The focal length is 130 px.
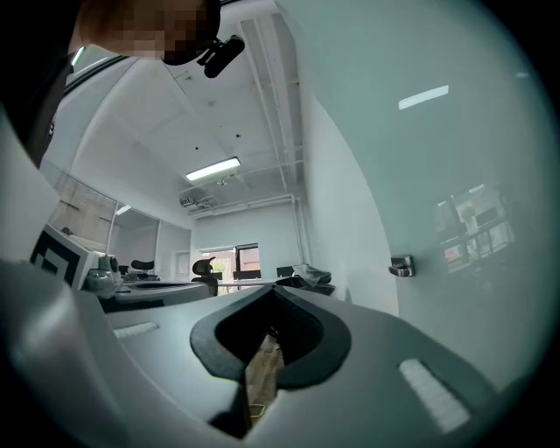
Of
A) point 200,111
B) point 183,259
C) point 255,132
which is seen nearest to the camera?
point 200,111

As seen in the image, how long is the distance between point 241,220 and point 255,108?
3155 millimetres

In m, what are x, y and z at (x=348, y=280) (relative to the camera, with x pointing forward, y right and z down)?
(1.216, 0.728, 0.591)

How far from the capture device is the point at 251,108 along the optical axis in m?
1.995

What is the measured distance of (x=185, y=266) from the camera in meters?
3.695

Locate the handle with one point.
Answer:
(401, 266)

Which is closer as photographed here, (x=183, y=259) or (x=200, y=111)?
(x=200, y=111)

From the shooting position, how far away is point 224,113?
200.6cm

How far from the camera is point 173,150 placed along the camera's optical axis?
98.78 inches

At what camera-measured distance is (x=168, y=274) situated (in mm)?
3006

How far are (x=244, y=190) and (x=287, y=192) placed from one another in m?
1.502

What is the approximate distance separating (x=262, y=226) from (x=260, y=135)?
2515 mm

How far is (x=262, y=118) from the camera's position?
88.30 inches

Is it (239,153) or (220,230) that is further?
(220,230)

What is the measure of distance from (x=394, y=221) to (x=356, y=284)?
0.843 m

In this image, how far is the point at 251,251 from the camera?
4.068 metres

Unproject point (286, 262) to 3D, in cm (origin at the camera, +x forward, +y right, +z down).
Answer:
(358.5, 22.4, 107.4)

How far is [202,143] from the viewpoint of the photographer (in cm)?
256.2
